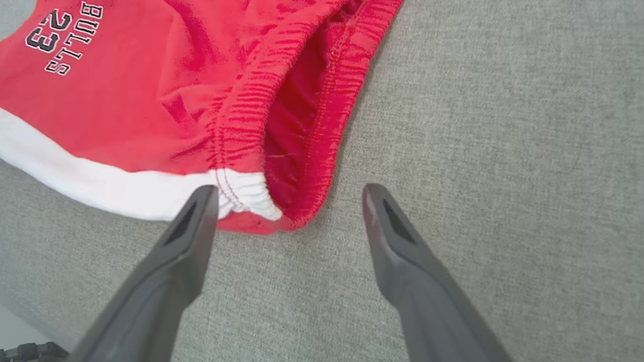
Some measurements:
Would you say the point at (383, 357) or the point at (379, 51) is farther from the camera? the point at (379, 51)
How far back from the lens is the point at (264, 268)? 14.8 cm
Estimate the distance from the camera to the point at (155, 235). 17.2 cm
Find which of the point at (326, 25) and the shorts seen at (183, 53) lies farther from the camera. the shorts seen at (183, 53)
Do you think the point at (391, 253) or the point at (21, 191) is closer to the camera? the point at (391, 253)
I'm wondering how far the point at (383, 357) is from the shorts seen at (183, 53). 16.2 cm
how far between the point at (264, 268) and the point at (326, 25) 10.4 cm
Checking: how far is the point at (379, 51) from the point at (391, 253)? 10.7 cm
